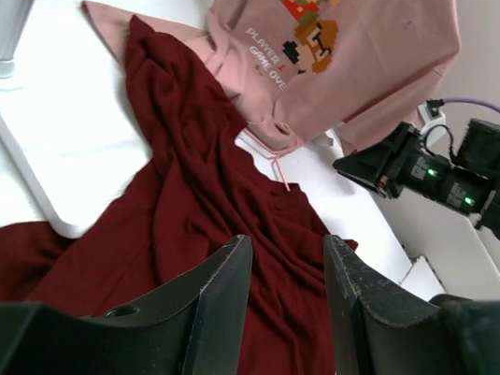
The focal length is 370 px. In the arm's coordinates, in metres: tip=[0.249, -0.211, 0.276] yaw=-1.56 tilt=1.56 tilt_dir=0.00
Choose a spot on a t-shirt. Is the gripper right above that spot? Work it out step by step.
T-shirt: at (200, 194)
Going straight down, the gripper lands at: (79, 369)
Error right in the picture: about 0.062 m
Error up in the picture: about 0.208 m
Picture right, in the arm's axes = (cos(yaw), sin(yaw)) = (cos(-1.56), sin(-1.56)) = (0.011, -1.000)
Picture up, in the arm's axes = (-sin(yaw), cos(yaw)) = (1.000, 0.011)
Move = error right * picture right + error up * picture up = 0.062 * (0.011, -1.000) + 0.208 * (1.000, 0.011) = (0.209, -0.060) m
Goal = tip + move = (0.249, -0.211) + (0.209, -0.060) = (0.458, -0.271) m
Length of the move = sqrt(0.209^2 + (-0.060)^2) = 0.217 m
Lined up (within 0.02 m)? 0.217 >= 0.02, so no
